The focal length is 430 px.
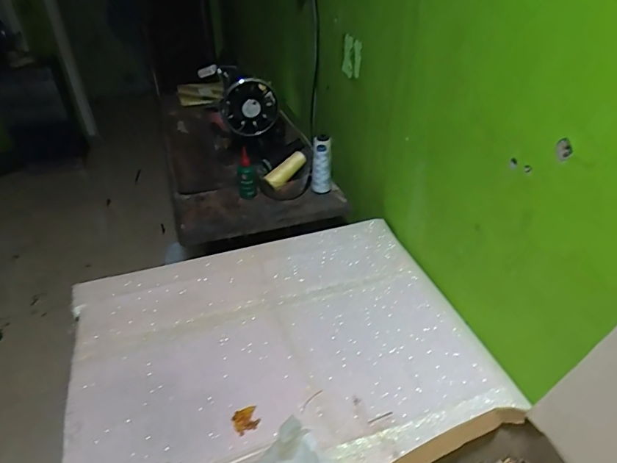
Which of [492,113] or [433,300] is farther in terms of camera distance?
[433,300]

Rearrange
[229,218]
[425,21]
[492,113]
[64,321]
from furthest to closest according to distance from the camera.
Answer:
1. [64,321]
2. [229,218]
3. [425,21]
4. [492,113]

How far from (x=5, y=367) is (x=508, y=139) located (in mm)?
1699

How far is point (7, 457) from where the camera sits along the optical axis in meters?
1.251

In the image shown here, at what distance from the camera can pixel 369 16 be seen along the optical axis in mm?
800

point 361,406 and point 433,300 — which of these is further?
point 433,300

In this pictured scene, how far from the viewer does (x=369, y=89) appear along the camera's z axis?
0.895 metres

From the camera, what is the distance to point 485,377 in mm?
616

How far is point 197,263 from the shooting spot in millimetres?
820

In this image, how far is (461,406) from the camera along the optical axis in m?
0.586

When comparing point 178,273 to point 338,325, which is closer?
point 338,325

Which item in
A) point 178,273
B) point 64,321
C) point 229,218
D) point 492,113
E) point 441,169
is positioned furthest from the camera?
point 64,321

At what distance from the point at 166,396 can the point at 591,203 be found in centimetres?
58.8

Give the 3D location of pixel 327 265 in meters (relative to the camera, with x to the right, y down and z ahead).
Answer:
(0.036, 0.064, 0.809)

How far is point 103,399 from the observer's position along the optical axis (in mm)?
614

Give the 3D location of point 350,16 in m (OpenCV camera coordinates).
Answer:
(0.084, -0.434, 0.871)

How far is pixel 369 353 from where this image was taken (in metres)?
0.662

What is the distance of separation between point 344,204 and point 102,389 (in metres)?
0.593

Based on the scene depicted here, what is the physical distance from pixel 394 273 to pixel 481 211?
23.1 centimetres

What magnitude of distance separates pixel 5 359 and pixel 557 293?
5.677 feet

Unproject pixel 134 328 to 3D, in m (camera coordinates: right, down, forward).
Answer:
(-0.288, 0.160, 0.715)

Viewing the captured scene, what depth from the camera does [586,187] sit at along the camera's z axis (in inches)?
17.56

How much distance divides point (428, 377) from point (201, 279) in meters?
0.422
